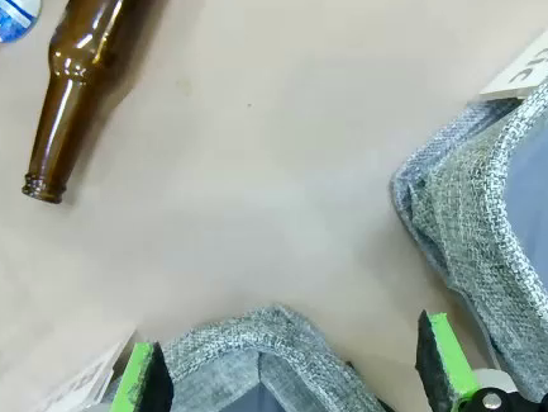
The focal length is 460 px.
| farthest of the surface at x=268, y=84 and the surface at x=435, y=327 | the surface at x=268, y=84 |
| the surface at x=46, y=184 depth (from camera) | 9.6 inches |
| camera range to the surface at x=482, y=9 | 9.9 inches |
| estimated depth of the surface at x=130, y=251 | 10.5 inches |
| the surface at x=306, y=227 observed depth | 9.9 inches |
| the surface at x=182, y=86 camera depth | 10.8 inches |
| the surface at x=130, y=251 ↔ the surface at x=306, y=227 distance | 4.2 inches |
